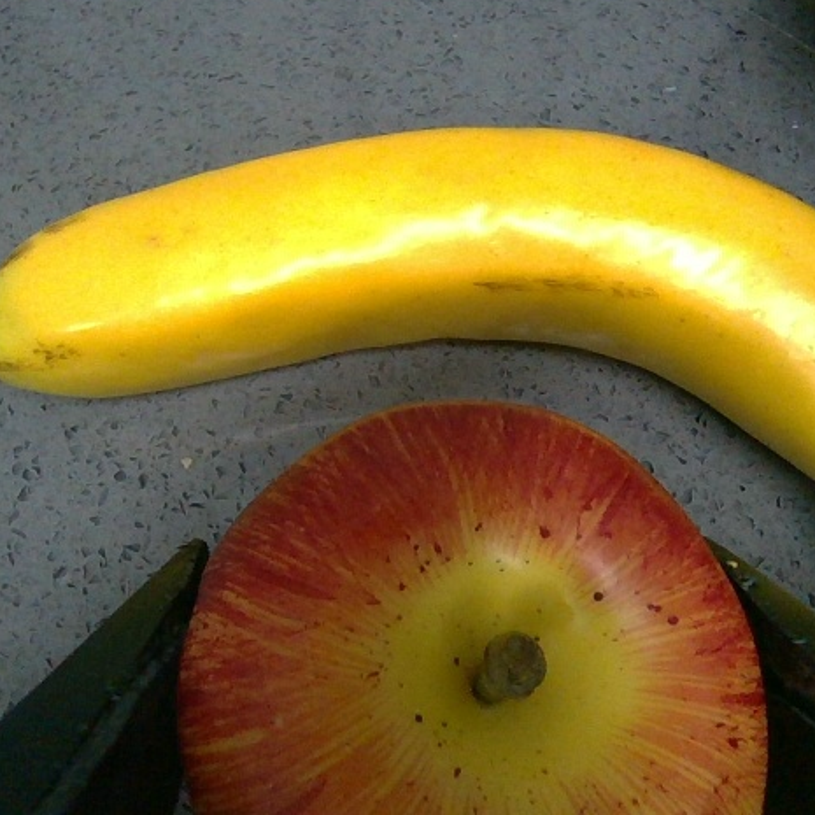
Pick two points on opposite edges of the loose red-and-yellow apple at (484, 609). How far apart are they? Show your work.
True size ≈ 5.7 cm
Edges: (195, 609), (742, 609)
Size in the image = 742 − 195 = 547 px
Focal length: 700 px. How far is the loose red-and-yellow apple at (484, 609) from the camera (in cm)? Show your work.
Depth = focal length × true size / size in the image = 700 × 5.7 / 547 = 7.3 cm
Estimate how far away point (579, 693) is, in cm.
6.7
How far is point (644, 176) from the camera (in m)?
0.12
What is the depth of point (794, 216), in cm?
12.3
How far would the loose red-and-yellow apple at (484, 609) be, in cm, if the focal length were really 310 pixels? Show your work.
Depth = focal length × true size / size in the image = 310 × 5.7 / 547 = 3.2 cm
